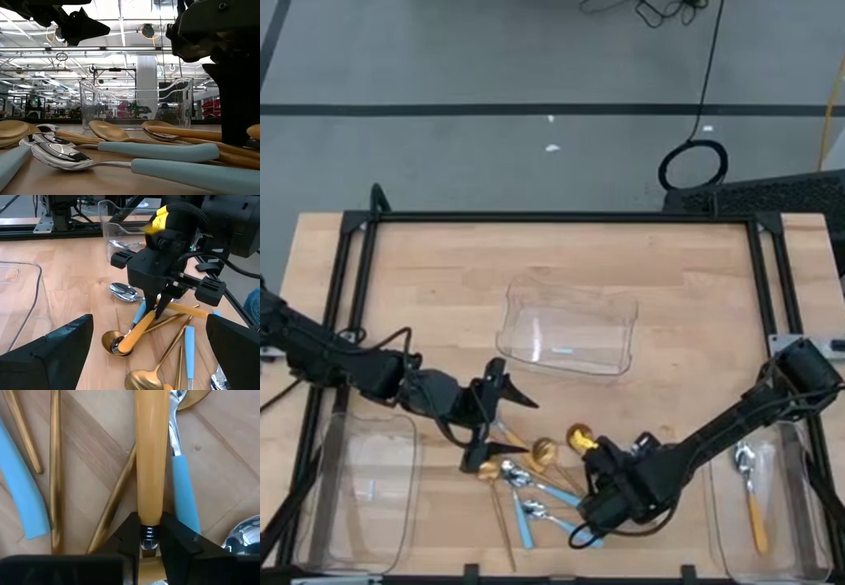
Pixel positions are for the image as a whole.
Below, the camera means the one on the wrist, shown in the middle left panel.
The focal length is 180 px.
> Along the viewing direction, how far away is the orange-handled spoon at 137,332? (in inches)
10.4 in.
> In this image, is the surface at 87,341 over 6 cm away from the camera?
Yes.
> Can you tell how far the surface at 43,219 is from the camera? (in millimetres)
574 mm.
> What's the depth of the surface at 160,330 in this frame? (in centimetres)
30.0 cm.
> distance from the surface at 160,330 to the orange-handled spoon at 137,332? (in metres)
0.055 m.
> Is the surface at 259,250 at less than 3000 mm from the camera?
Yes.
